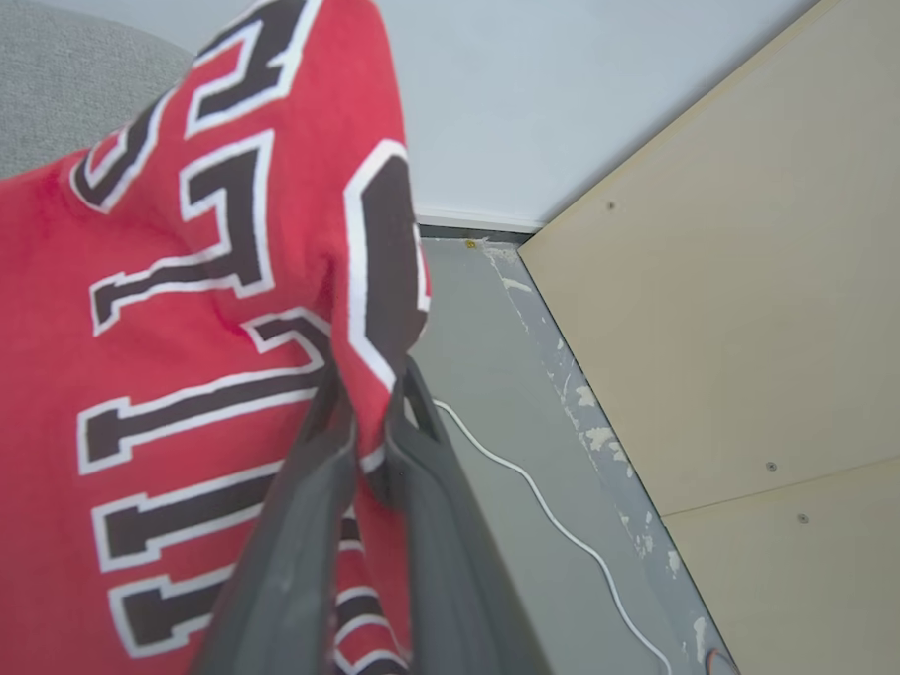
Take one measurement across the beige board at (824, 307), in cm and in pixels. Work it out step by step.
Actual span ≈ 56.2 cm
Edge pixels: (758, 55), (866, 464)
Span in pixels = √((866 - 758)² + (464 - 55)²) = 423 px
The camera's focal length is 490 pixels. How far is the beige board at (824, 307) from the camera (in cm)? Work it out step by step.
Depth = focal length × actual span / span in pixels = 490 × 56.2 / 423 = 65.1 cm
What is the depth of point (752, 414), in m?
0.721
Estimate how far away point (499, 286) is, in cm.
94.3
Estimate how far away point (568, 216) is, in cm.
88.5
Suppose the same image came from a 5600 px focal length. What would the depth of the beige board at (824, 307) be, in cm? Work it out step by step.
Depth = focal length × actual span / span in pixels = 5600 × 56.2 / 423 = 744.0 cm
